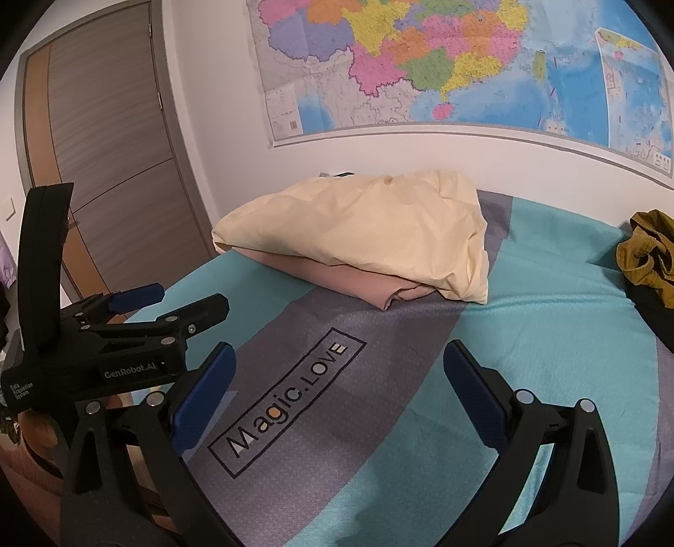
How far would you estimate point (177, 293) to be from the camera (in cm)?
34.2

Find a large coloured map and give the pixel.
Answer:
[464,63]

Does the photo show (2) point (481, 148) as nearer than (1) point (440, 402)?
No

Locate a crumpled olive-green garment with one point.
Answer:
(649, 253)

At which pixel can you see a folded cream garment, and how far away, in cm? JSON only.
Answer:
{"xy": [362, 236], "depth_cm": 24.6}

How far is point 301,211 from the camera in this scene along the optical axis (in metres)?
0.320

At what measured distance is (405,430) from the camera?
5.59 inches

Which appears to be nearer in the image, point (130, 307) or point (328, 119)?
point (130, 307)

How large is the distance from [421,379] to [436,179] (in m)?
0.302

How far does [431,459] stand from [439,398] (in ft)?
0.149

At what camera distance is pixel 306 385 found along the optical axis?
188mm

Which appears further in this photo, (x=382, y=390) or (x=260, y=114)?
(x=260, y=114)

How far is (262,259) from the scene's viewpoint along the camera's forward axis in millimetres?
362

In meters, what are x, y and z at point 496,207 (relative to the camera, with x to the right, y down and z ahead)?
(0.241, -0.100, 0.335)

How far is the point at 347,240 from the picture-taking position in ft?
0.817

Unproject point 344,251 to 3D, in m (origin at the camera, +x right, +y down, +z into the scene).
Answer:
(0.006, -0.020, 0.245)

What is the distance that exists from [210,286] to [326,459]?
29.1 cm

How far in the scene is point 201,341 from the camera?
246 millimetres

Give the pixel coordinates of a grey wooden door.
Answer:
(110, 168)

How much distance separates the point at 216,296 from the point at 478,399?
0.144 metres

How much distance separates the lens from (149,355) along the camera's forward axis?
7.6cm
